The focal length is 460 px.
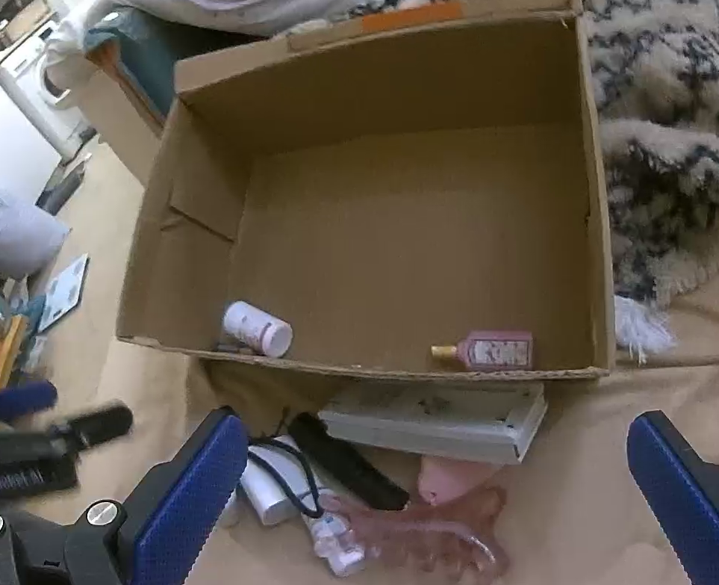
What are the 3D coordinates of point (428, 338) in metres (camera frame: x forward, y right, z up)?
(0.287, 0.043, -0.029)

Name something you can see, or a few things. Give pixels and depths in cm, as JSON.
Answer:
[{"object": "white bottle", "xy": [258, 328], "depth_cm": 31.7}, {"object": "pink bottle", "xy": [493, 352], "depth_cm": 25.8}, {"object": "flat white book", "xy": [437, 421], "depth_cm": 22.0}, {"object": "black comb", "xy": [348, 462], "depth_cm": 25.8}, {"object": "white tube", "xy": [269, 488], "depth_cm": 24.2}, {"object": "open cardboard box", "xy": [370, 96], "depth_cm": 29.6}]

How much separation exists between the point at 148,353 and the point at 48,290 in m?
1.593

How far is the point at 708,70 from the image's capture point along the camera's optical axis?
0.214 meters

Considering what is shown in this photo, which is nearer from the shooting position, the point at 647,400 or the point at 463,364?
the point at 647,400

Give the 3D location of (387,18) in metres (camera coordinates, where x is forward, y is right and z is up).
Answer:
(0.395, 0.018, 0.268)

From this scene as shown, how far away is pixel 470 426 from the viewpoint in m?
0.206

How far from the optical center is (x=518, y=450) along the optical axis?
0.189m

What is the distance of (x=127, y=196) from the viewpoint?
1671mm

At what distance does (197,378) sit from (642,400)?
12.13 inches

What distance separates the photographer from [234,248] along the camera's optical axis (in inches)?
14.97

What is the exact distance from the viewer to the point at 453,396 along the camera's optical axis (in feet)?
0.769

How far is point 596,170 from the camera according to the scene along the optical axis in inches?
6.79

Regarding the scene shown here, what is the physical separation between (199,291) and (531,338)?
24.4cm

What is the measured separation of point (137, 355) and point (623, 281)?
401 mm

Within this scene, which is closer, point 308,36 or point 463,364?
point 463,364

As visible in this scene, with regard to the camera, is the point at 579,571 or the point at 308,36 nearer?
the point at 579,571

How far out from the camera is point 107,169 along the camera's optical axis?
6.455 ft
